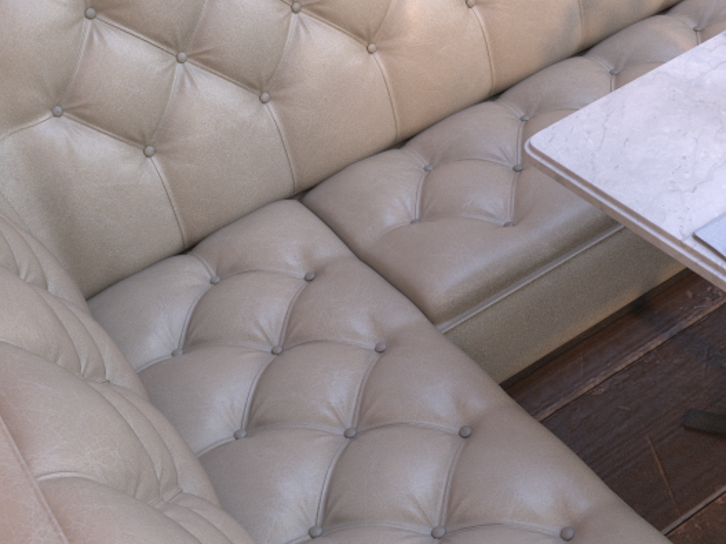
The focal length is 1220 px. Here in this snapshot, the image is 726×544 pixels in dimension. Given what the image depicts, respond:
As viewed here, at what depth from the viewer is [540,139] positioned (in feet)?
5.59

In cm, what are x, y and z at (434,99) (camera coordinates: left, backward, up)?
(-14, -242, 34)

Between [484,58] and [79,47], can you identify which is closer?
[79,47]

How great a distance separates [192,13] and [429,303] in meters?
0.66

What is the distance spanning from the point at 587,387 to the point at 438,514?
0.61 metres

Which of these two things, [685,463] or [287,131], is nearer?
[685,463]

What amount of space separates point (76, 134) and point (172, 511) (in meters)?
1.01

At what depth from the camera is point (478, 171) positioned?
227 cm

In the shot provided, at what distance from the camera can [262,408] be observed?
1933 millimetres

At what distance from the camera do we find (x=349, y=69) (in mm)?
2300

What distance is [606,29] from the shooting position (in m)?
2.59

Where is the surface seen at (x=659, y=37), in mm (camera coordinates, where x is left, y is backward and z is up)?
(-626, -2523, 494)

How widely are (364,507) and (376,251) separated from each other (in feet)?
1.90

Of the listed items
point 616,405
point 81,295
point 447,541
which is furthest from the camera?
point 616,405

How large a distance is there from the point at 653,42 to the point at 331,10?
28.3 inches

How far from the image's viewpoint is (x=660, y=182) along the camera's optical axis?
159cm

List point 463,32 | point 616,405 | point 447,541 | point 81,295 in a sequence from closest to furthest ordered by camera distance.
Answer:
point 447,541 < point 81,295 < point 616,405 < point 463,32

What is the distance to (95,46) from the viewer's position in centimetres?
209

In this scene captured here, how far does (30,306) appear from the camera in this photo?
1422 millimetres

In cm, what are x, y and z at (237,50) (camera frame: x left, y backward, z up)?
(23, -219, 40)

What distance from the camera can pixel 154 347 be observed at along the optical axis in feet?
6.91

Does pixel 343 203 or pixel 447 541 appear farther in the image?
pixel 343 203

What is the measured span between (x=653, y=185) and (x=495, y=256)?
21.3 inches
